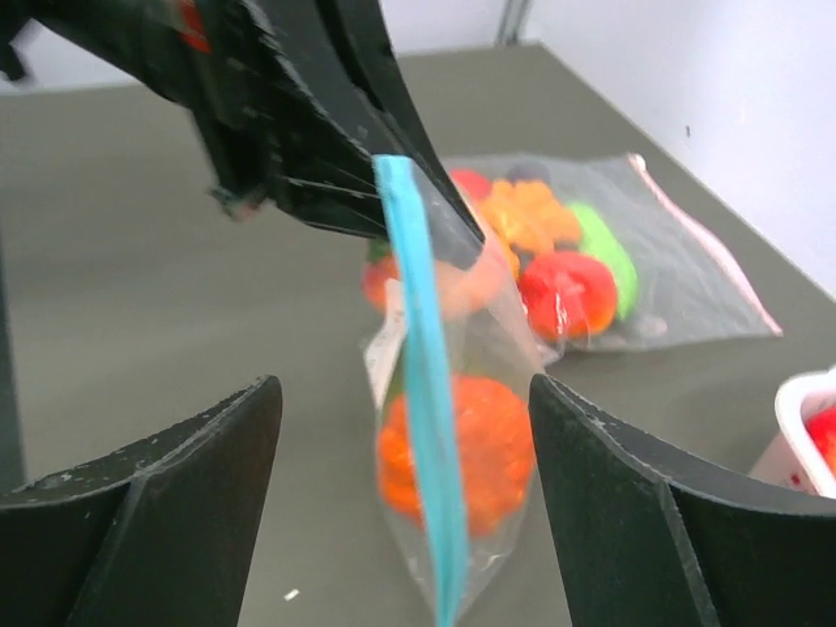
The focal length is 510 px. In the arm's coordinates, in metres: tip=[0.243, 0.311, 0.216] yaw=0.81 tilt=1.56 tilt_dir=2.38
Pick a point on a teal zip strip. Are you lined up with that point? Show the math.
Teal zip strip: at (419, 286)
Going straight down, the gripper lands at: (347, 563)
Gap right in the picture: about 0.004 m
Gap up in the picture: about 0.040 m
Picture right, in the arm's axes = (cos(yaw), sin(yaw)) = (cos(0.81), sin(0.81)) = (0.689, 0.724)
Picture up, in the arm's axes = (-sin(yaw), cos(yaw)) = (-0.724, 0.689)
Move = gap right * picture right + gap up * picture up = 0.004 * (0.689, 0.724) + 0.040 * (-0.724, 0.689) = (-0.026, 0.030) m
New position = tip + move = (0.243, 0.311) + (-0.026, 0.030) = (0.217, 0.341) m
Distance to move = sqrt((-0.026)^2 + 0.030^2) = 0.040 m
Lined up (within 0.02 m)? 0.040 >= 0.02, so no
